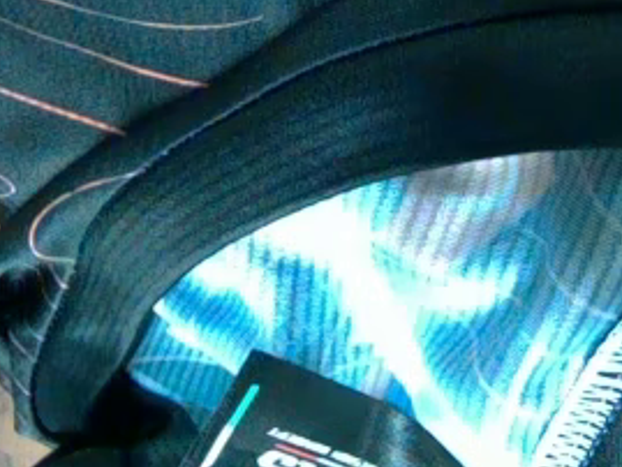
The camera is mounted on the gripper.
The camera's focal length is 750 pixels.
Prompt: closest to cam between point (216, 329) and point (431, 8)?
Response: point (431, 8)

Prompt: Estimate how far from the lens point (35, 112) is. Use cm.
Response: 13.8

Prompt: Looking at this photo, what's the depth of point (338, 186)? Use cm.
Response: 9.9

Prompt: Quick one: depth of point (276, 364)? Use cm.
Response: 11.5

Prompt: What depth would a depth sensor at the camera report for point (364, 315)? Use cm.
Response: 11.2

